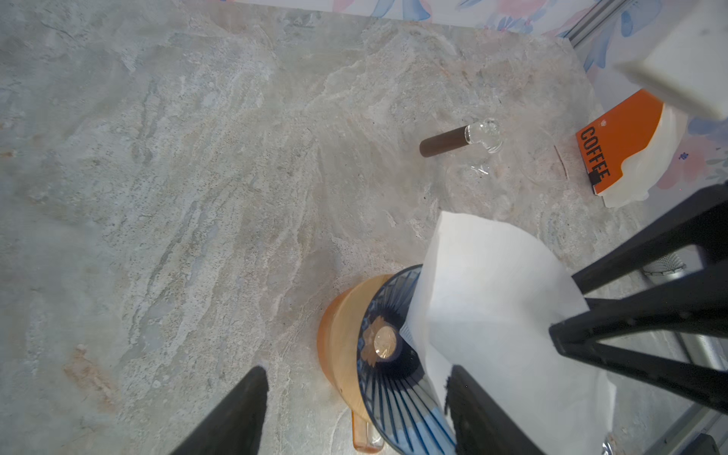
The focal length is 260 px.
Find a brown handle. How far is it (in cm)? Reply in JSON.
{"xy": [448, 141], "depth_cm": 30.5}
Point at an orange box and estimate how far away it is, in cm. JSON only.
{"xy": [618, 135], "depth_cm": 43.9}
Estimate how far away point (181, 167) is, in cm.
27.2
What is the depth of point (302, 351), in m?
0.26
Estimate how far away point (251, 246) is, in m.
0.27
